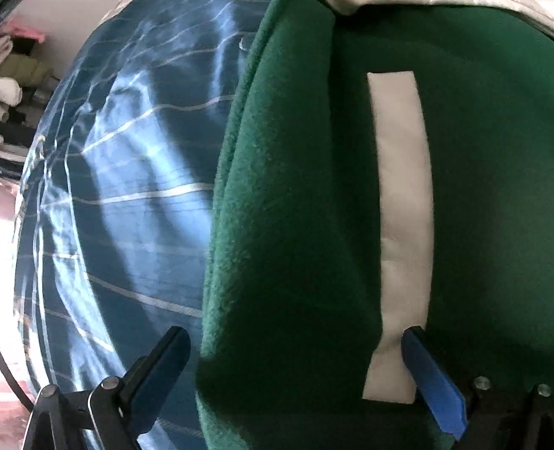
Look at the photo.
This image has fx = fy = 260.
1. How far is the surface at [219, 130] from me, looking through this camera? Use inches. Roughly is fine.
6 inches
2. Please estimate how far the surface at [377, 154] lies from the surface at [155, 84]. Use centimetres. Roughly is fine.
20 centimetres
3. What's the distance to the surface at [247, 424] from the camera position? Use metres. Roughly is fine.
0.08 metres
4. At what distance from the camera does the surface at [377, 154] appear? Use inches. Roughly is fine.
4 inches
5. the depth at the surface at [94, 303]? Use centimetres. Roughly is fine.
16 centimetres
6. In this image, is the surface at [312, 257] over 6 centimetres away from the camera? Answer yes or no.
yes
